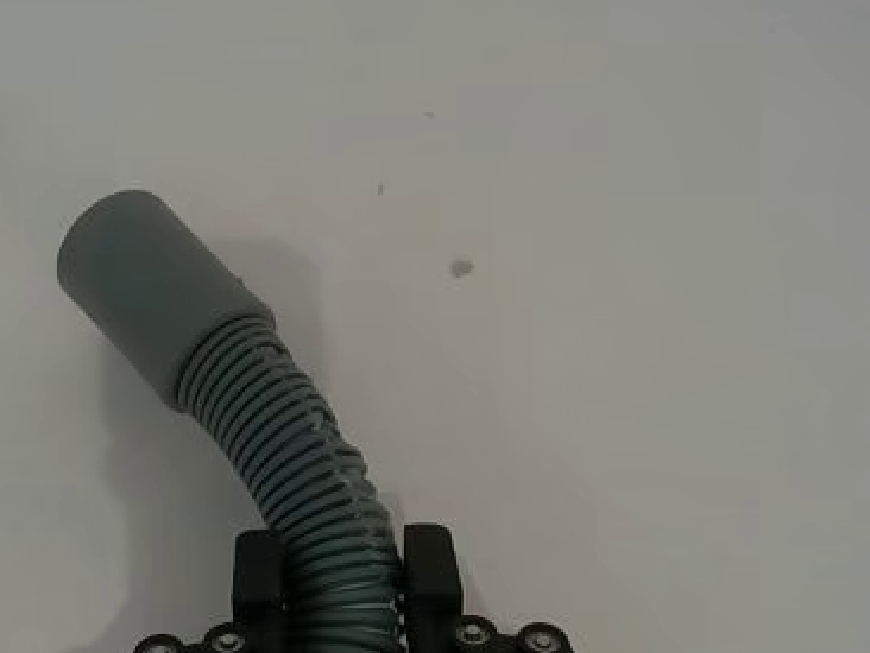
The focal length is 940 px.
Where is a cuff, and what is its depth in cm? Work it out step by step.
Pixel: (143, 279)
Opposite edges: (107, 335), (205, 245)
Apparent size = sqrt((205 - 107)^2 + (335 - 245)^2) = 133 px
Actual size ≈ 2.5 cm
Distance from the camera = focal length * actual size / apparent size = 940 * 2.5 / 133 = 17.7 cm
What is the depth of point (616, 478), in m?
0.18
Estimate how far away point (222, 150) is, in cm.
20.4
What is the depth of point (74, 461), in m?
0.18
